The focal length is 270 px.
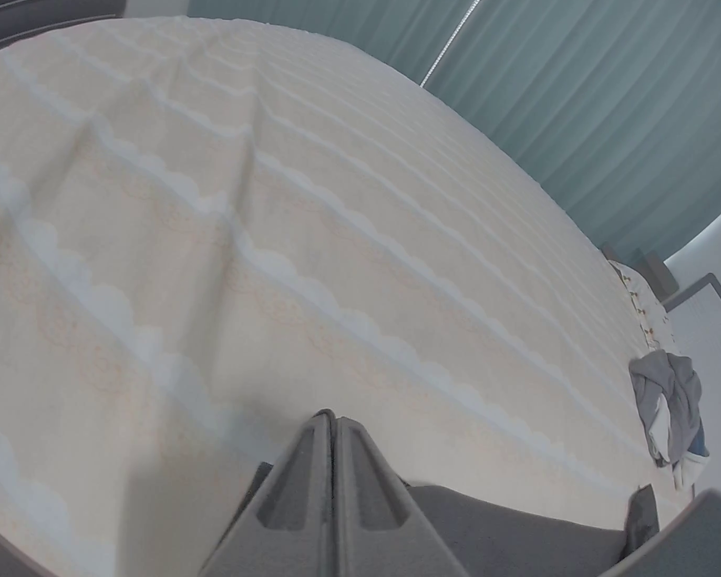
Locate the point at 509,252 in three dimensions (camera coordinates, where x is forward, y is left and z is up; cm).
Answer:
(32.1, -18.7, 4.4)

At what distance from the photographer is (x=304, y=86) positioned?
0.310 meters

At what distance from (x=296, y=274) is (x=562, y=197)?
5.270ft

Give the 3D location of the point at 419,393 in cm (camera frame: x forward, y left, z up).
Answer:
(14.6, -3.3, -5.8)

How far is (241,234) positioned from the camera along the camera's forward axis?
141 mm

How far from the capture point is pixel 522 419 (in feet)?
0.583

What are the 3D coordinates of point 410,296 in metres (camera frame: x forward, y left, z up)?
(0.184, -0.034, -0.006)

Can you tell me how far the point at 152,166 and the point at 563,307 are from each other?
0.465 metres

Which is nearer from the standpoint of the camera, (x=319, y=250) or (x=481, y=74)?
(x=319, y=250)

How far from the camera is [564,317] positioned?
317 millimetres

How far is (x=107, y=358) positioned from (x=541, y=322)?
1.161 ft

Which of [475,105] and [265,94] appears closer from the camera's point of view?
[265,94]

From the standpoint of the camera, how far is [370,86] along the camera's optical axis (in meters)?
0.467

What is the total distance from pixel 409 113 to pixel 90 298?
0.555m

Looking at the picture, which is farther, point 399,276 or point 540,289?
point 540,289

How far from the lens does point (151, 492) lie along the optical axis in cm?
6.4

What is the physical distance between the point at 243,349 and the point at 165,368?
0.034m

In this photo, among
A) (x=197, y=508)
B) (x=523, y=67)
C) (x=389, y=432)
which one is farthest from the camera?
(x=523, y=67)

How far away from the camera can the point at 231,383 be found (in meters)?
0.101

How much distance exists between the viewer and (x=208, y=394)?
3.68 inches

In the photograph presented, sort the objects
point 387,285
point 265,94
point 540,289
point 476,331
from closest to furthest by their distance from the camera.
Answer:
point 387,285 < point 476,331 < point 265,94 < point 540,289

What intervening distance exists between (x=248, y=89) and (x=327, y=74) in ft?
0.771

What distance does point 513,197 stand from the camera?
1.627 ft
